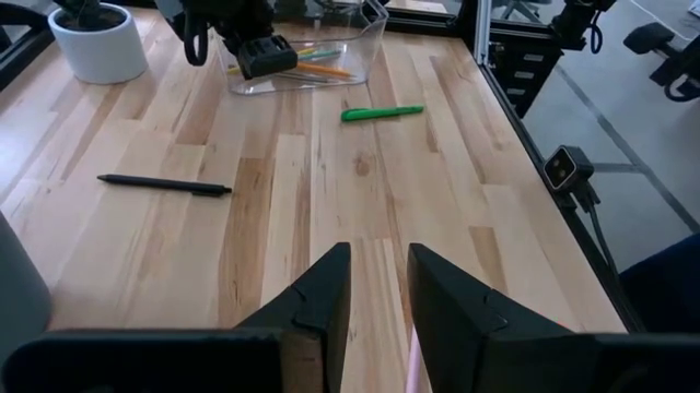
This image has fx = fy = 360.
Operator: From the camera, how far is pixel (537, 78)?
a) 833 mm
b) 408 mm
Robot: a
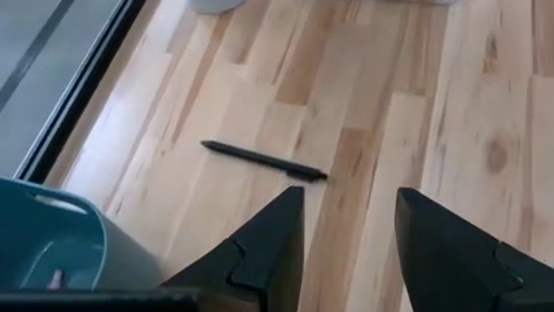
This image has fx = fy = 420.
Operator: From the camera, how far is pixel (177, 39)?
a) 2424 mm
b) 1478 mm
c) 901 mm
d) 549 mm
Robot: d
